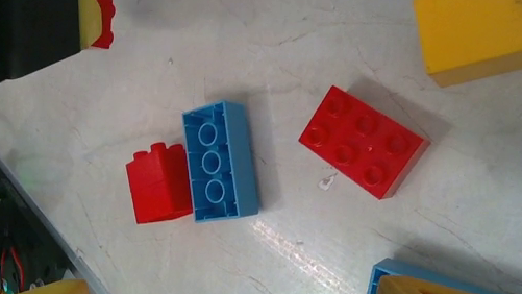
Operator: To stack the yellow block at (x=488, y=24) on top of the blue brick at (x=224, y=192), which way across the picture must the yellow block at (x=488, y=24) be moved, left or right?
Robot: left
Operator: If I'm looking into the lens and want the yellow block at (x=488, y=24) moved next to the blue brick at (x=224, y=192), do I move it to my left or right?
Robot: right
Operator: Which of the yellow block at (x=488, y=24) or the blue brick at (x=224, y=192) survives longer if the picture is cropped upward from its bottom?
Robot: the yellow block
